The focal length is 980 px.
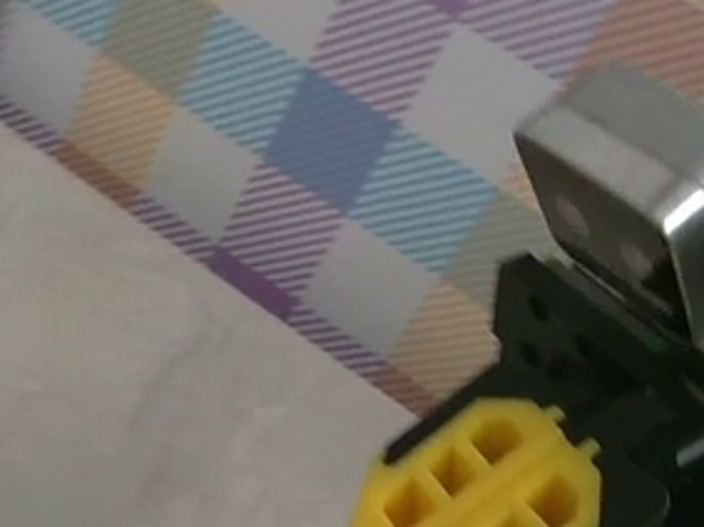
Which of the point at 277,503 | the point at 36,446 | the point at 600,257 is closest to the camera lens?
the point at 600,257

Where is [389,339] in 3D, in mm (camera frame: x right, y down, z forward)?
(30, 64, 817)

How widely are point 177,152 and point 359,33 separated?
193mm

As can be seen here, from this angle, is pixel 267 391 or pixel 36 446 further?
pixel 267 391

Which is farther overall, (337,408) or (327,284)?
(327,284)

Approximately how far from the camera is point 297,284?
83.3 centimetres

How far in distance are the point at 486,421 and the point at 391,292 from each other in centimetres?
59.1

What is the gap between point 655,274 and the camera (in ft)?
0.589

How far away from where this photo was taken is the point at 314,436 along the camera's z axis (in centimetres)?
66.3

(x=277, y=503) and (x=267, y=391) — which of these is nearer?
(x=277, y=503)

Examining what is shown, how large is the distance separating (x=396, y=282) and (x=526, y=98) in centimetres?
17.8

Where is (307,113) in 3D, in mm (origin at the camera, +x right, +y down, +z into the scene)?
(-37, -120, 791)

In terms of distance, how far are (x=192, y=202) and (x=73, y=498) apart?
0.382m

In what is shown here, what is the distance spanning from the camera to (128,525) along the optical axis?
51.3cm

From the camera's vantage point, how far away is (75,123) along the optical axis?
2.851 feet

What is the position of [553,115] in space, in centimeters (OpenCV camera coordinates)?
(3.7, -2.7, 18.6)

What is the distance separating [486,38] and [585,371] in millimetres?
538

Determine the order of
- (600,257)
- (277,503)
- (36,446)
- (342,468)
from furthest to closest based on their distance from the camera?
1. (342,468)
2. (277,503)
3. (36,446)
4. (600,257)

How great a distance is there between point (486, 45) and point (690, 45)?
0.139 metres

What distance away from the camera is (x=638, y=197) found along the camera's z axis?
167mm

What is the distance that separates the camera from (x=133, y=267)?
72.8 cm

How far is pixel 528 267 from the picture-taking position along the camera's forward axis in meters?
0.243

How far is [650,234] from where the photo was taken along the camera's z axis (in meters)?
0.169
